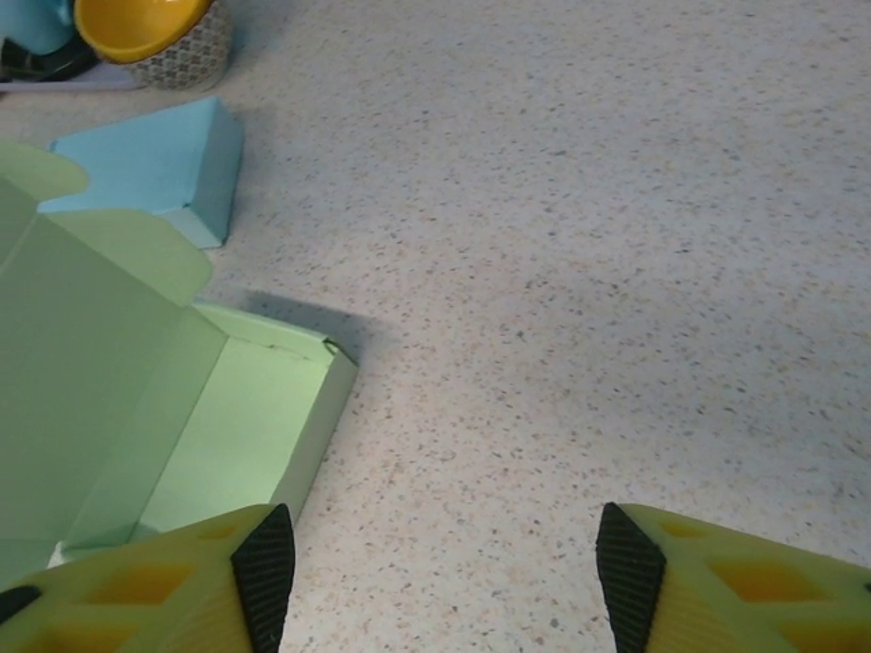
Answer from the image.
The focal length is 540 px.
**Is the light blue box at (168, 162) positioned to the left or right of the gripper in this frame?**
left

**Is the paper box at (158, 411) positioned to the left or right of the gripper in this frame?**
left

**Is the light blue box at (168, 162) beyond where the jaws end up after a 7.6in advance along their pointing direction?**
yes

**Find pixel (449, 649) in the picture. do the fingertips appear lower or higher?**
higher

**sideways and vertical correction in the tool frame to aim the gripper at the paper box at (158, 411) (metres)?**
0.163m to the left; 0.104m down

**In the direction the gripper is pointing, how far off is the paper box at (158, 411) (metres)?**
0.185m

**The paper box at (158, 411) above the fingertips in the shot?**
yes

